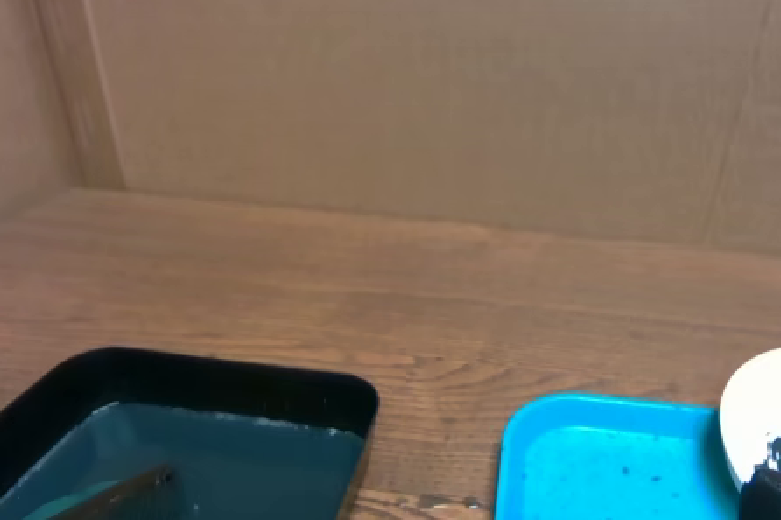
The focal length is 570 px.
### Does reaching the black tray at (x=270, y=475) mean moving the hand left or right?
left

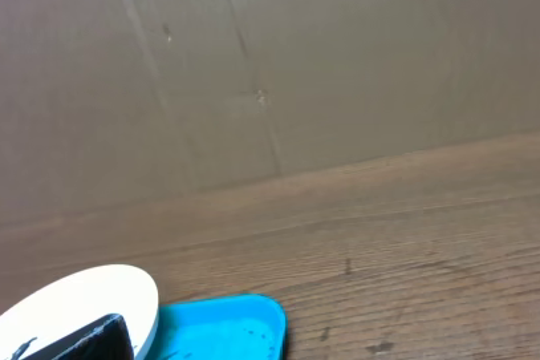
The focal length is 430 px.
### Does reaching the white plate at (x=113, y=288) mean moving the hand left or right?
left

